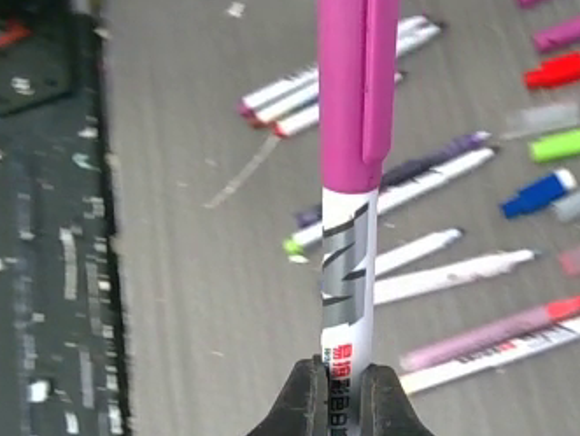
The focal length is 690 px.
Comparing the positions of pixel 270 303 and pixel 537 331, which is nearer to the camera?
pixel 537 331

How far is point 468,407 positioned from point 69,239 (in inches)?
11.09

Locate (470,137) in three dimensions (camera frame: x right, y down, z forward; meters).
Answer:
(0.103, -0.046, 0.391)

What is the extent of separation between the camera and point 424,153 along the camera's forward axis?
40.4 cm

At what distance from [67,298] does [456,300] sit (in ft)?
0.81

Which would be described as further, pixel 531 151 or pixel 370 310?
pixel 531 151

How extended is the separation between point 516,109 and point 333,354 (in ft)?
0.98

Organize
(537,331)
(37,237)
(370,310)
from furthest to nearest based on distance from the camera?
(37,237) → (537,331) → (370,310)

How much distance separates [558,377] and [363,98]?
0.27 metres

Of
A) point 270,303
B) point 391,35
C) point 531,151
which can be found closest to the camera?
point 391,35

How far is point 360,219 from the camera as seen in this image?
124mm

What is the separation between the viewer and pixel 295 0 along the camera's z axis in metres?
0.48

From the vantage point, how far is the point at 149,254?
445 millimetres

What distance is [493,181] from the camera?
15.10 inches

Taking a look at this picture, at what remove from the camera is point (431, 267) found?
1.234 feet

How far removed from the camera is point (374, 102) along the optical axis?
0.377 ft

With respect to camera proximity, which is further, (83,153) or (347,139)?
(83,153)

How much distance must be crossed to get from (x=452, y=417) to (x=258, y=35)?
0.922 feet

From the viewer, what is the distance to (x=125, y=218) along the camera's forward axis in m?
0.46

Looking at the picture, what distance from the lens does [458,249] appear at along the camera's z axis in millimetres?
375

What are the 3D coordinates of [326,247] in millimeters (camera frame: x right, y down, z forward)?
(7, 6, 129)

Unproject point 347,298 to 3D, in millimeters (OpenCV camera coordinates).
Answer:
(11, 15, 130)

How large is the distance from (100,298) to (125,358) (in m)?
0.04
